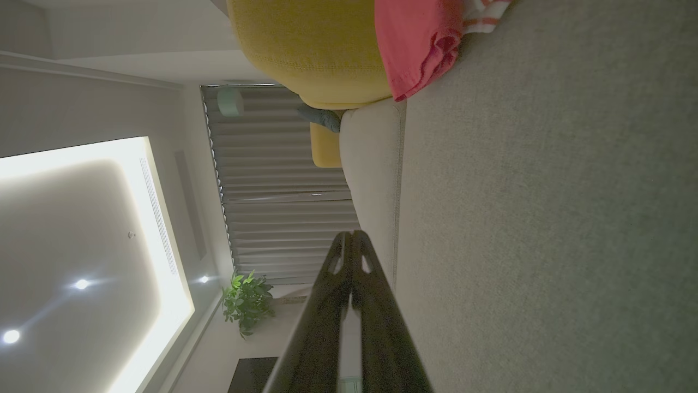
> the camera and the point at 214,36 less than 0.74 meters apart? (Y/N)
N.
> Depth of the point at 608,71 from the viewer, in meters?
0.103
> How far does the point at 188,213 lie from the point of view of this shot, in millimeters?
3549
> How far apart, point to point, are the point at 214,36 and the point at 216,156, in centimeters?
239.5
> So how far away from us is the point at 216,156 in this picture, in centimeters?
371.9
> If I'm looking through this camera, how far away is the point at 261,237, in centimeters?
418.6
